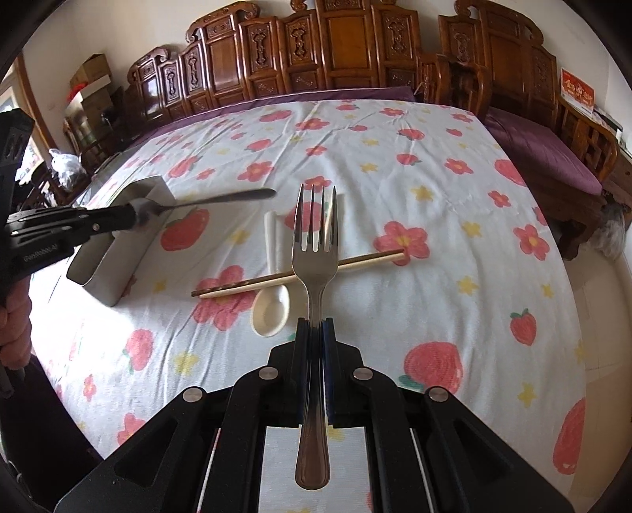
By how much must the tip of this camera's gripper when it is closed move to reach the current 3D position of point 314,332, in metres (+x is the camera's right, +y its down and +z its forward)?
(-0.001, -0.004, -0.012)

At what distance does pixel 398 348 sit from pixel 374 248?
0.10 m

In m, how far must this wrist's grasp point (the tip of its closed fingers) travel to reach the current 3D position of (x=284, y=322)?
0.06

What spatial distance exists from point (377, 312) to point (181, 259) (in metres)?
0.23

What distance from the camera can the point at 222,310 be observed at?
212mm

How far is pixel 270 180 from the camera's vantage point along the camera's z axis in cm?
32.2

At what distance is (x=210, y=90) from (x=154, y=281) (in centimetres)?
143.9

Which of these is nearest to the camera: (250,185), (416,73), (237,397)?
(237,397)

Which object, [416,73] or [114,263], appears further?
[416,73]

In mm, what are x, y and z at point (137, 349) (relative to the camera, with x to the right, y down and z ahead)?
(-189, 88, 197)

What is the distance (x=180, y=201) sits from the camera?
13.40 inches

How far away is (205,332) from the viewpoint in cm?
20.0

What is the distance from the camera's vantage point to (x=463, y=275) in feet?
0.64

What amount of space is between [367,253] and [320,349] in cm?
13.5

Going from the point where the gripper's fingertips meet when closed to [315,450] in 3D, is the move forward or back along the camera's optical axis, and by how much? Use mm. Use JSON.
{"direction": "back", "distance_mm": 54}

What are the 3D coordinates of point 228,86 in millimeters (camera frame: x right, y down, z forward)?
(-501, -1041, 1060)

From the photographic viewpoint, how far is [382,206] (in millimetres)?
259

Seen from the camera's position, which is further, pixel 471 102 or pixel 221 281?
pixel 471 102

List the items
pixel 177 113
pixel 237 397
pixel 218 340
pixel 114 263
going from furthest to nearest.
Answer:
pixel 177 113 → pixel 114 263 → pixel 218 340 → pixel 237 397

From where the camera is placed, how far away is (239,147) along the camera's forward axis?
418 millimetres

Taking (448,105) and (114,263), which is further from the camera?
(448,105)

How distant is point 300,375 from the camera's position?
3.23 inches

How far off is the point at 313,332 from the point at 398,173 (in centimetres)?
26.0

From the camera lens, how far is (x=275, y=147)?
15.12 inches

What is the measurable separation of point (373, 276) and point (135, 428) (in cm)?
27.5

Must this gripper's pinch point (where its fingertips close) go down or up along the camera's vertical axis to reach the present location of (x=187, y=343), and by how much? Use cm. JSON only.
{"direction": "down", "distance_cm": 3.5}

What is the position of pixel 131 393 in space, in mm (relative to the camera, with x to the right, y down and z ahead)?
(-184, 128, 168)
